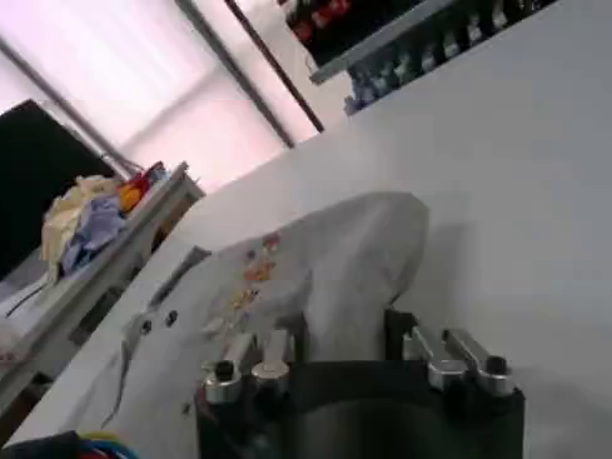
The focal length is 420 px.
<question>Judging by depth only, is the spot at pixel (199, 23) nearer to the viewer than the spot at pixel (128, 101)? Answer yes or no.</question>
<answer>yes</answer>
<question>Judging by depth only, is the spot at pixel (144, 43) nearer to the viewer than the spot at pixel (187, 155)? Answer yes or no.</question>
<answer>yes</answer>
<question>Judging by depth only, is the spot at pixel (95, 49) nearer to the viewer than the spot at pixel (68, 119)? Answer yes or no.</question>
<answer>yes</answer>
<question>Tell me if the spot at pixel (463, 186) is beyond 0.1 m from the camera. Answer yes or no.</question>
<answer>yes</answer>
